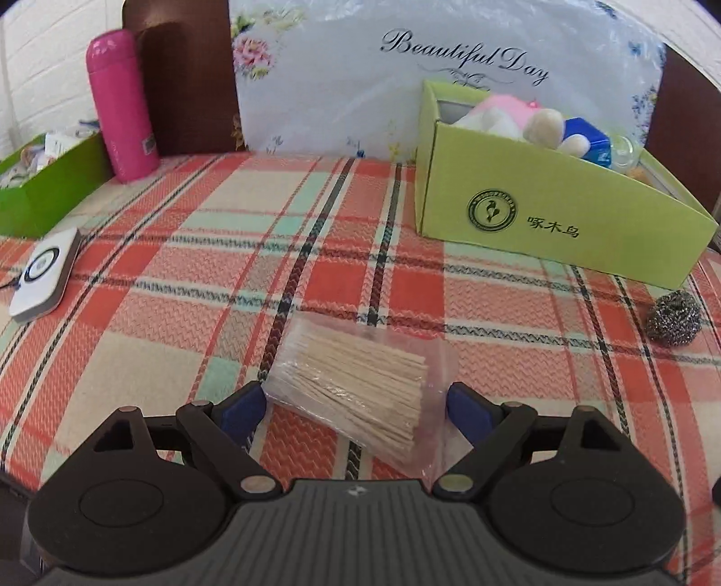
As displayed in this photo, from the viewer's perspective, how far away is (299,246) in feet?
0.74

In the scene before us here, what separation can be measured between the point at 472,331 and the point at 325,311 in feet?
0.28

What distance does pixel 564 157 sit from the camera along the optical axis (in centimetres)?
16.6

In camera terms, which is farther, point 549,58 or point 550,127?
point 549,58

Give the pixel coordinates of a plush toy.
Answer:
(518,120)

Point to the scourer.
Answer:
[674, 325]

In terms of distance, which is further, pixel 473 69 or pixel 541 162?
pixel 473 69

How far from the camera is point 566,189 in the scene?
0.18m

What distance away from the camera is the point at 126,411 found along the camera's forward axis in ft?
0.27

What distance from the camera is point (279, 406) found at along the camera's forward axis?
0.15 meters

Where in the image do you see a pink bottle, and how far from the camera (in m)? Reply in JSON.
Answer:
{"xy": [122, 104], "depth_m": 0.258}

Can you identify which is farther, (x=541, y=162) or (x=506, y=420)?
(x=541, y=162)

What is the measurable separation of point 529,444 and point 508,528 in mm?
47

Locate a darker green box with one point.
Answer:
(50, 189)

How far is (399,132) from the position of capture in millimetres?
326

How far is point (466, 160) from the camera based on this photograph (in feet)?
0.61

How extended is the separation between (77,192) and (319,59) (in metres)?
0.32

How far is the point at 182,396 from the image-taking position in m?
0.15

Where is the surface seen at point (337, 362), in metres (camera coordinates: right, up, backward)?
(-0.009, -0.027, -0.155)

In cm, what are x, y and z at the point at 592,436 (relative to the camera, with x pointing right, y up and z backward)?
(6.9, -3.8, -7.4)

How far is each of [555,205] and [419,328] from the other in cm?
13.1
